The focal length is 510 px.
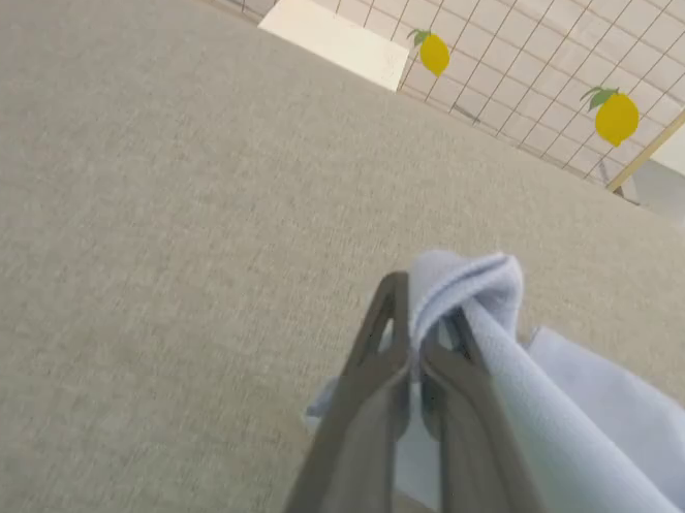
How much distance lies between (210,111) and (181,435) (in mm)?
179

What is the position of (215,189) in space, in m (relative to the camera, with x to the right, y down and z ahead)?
(-0.062, -0.034, 0.257)

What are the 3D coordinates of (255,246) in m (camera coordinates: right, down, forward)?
(-0.040, -0.005, 0.242)

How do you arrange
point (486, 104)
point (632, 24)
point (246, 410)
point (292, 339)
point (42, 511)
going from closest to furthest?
1. point (42, 511)
2. point (246, 410)
3. point (292, 339)
4. point (632, 24)
5. point (486, 104)

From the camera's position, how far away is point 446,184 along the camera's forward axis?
317mm

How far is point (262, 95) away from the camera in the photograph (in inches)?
12.45

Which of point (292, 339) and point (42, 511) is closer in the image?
point (42, 511)

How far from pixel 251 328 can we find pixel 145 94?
0.503 ft

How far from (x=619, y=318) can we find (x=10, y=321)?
305 mm

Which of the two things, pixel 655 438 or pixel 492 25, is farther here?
pixel 492 25

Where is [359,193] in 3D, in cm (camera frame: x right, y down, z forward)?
(1.0, -3.6, 28.5)

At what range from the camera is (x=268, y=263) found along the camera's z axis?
238 mm

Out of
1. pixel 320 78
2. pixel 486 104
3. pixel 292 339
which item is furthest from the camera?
pixel 486 104

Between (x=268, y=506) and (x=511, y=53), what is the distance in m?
0.81

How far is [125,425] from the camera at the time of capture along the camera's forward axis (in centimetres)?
18.3

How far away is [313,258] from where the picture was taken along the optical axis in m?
0.25

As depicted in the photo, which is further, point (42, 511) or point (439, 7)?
point (439, 7)

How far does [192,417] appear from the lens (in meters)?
0.19

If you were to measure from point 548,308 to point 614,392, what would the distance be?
6.8cm

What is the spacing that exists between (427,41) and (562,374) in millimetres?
729

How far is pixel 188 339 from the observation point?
0.21 meters

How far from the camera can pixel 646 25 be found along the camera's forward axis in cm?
71.4

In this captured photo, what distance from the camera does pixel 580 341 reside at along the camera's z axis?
269 millimetres
